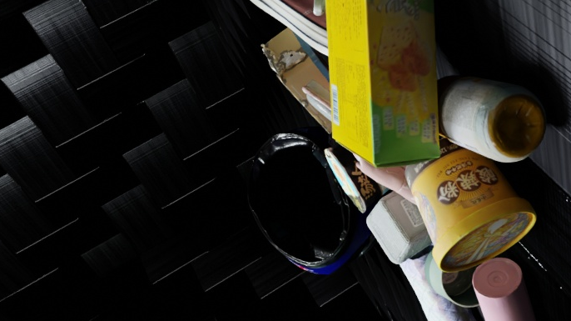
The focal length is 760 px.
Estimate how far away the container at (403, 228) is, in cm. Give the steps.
Opposite edges: (381, 197), (419, 255)
Actual span ≈ 10.3 cm
Span in the image = √((419 − 381)² + (255 − 197)²) = 69 px
Distance from the camera = focal length × actual span ÷ span in the image = 760 × 10.3 ÷ 69 = 113.4 cm
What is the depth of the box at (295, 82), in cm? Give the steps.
Opposite edges: (265, 42), (331, 131)
Actual span ≈ 15.9 cm
Span in the image = √((331 − 265)² + (131 − 42)²) = 111 px
Distance from the camera = focal length × actual span ÷ span in the image = 760 × 15.9 ÷ 111 = 108.9 cm
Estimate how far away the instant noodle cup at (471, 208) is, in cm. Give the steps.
Opposite edges: (443, 149), (494, 257)
Actual span ≈ 13.1 cm
Span in the image = √((494 − 443)² + (257 − 149)²) = 119 px
Distance from the camera = focal length × actual span ÷ span in the image = 760 × 13.1 ÷ 119 = 83.7 cm
